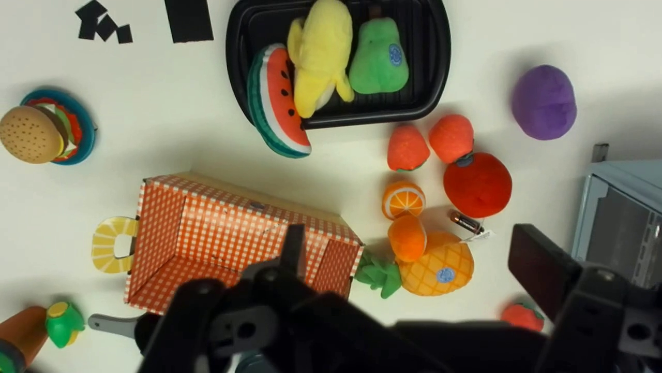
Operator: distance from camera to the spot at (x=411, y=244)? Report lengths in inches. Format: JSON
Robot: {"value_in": 18.3}
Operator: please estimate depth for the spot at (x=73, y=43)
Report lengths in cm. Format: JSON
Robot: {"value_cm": 46.5}
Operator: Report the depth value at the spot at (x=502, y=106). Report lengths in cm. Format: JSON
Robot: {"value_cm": 47.9}
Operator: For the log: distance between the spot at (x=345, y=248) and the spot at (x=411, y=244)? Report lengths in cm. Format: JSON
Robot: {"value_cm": 8.2}
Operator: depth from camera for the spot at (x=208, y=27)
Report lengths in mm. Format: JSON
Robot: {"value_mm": 457}
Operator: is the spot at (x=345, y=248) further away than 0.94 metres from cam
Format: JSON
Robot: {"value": false}
